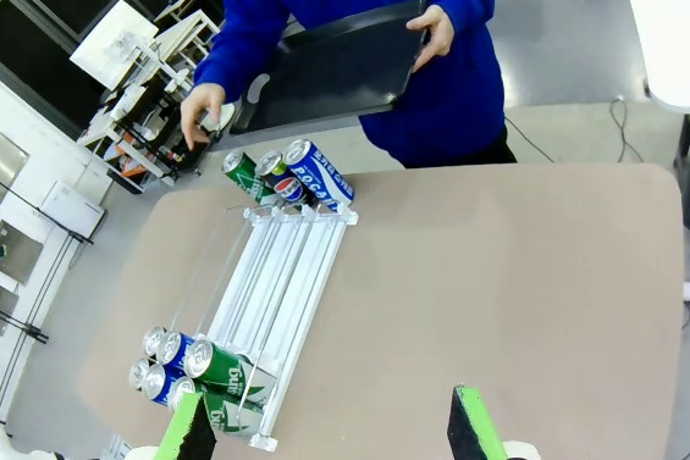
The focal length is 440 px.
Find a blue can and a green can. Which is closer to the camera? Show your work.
Blue can: pixel (307, 162), depth ≈ 65.0 cm
Green can: pixel (238, 166), depth ≈ 74.2 cm
Comparison: 65.0 < 74.2
Closer to the camera: blue can
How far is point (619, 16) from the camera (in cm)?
175.4
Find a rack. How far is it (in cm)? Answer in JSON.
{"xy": [258, 312], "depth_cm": 71.2}
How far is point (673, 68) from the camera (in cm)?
51.1
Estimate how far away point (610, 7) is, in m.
1.817
